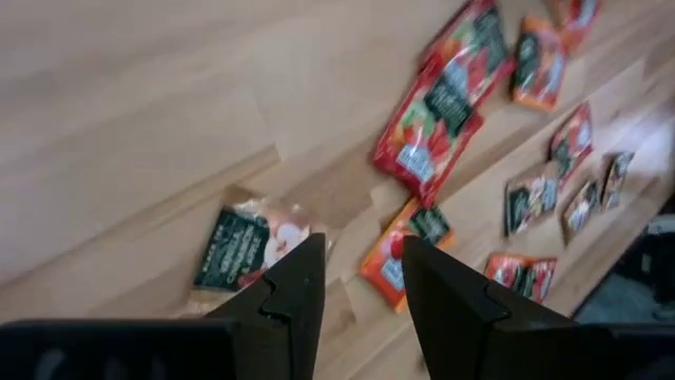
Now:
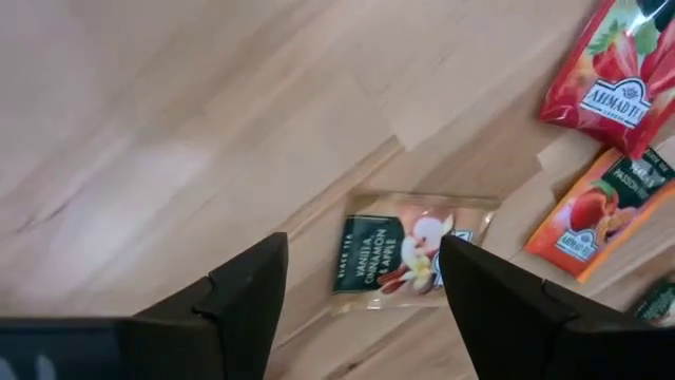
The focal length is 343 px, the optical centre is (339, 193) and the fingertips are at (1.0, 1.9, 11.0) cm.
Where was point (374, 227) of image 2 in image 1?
[245, 223]
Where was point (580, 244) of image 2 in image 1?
[397, 273]
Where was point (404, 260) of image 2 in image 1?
[266, 261]
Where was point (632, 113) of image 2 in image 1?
[424, 172]
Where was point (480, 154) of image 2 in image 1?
[333, 179]
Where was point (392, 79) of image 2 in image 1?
[280, 99]
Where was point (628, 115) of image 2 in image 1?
[421, 172]
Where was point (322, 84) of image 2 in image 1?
[227, 87]
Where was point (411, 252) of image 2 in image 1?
[273, 254]
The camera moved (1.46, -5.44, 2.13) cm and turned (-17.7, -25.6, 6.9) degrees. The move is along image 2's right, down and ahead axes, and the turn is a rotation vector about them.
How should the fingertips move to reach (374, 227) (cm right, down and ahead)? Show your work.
In image 1: (245, 223)
Lens distortion: small
Without the rotation = (245, 223) rotated by (17.7, 25.6, -6.9) degrees = (399, 116)
Parallax in y = 116 - 227 = -111 px
Pixels from centre = 116 - 193 = -77 px
Depth = (focal length * move down - pixels from centre * move ahead) / parallax = (343 * (-5.44) - (-77) * 2.13) / (-111) = (-1865.92 - (-164.01)) / (-111) = -1701.91 / (-111) = 15.3 cm
Right of the camera = (x - centre x) * depth / focal length = (374 - 339) * 15.3 / 343 = 1.6 cm
Down from the camera = (y - centre y) * depth / focal length = (227 - 193) * 15.3 / 343 = 1.5 cm
Offset = (right, down, depth) - fingertips = (1.6, 1.5, 15.3) - (1.0, 1.9, 11.0) = (0.6, -0.4, 4.3) cm
Between the fingers? no
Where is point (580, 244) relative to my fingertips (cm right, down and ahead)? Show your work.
In image 1: (397, 273)
Lens distortion: small
Without the rotation = (397, 273) rotated by (17.7, 25.6, -6.9) degrees = (583, 150)
Parallax in y = 150 - 244 = -94 px
Pixels from centre = 150 - 193 = -43 px
Depth = (focal length * move down - pixels from centre * move ahead) / parallax = (343 * (-5.44) - (-43) * 2.13) / (-94) = (-1865.92 - (-91.59)) / (-94) = -1774.33 / (-94) = 18.9 cm
Right of the camera = (x - centre x) * depth / focal length = (580 - 339) * 18.9 / 343 = 13.3 cm
Down from the camera = (y - centre y) * depth / focal length = (244 - 193) * 18.9 / 343 = 2.8 cm
Offset = (right, down, depth) - fingertips = (13.3, 2.8, 18.9) - (1.0, 1.9, 11.0) = (12.3, 0.9, 7.9) cm
Between the fingers? no
